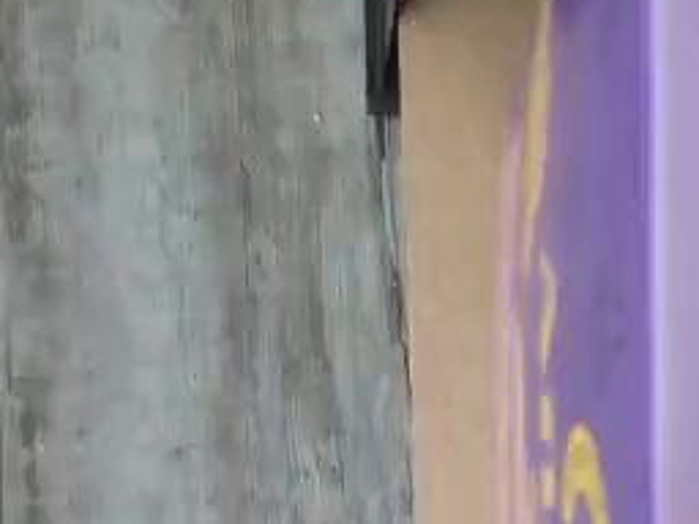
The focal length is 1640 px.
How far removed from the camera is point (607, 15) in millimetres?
121

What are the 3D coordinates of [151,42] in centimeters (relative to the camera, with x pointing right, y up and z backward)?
(-4.5, 5.0, -38.0)

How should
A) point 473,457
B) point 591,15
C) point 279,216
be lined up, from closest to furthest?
point 591,15 < point 473,457 < point 279,216

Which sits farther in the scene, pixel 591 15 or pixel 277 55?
pixel 277 55

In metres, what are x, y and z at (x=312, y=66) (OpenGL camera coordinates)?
(-0.008, 0.045, -0.380)

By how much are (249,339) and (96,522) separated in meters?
0.05

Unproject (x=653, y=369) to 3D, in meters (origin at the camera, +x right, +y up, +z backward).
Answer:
(0.019, -0.007, -0.102)

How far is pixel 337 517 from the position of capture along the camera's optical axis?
37.2 centimetres

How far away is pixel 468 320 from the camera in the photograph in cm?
30.2

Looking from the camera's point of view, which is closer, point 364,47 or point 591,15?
point 591,15

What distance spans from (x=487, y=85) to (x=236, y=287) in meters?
0.10

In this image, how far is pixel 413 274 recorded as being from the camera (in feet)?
1.00

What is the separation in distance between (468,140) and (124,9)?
0.11 m

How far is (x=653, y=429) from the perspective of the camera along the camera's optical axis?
0.10m

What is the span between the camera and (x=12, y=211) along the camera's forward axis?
37.7cm

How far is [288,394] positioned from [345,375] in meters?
0.01

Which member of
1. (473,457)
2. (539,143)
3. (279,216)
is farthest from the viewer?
(279,216)

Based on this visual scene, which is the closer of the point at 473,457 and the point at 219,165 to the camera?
the point at 473,457

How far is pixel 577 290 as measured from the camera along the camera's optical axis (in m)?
0.14

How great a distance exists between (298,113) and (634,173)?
0.28m

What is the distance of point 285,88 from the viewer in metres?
0.38

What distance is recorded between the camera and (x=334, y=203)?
1.239 ft

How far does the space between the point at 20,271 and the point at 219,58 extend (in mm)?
65
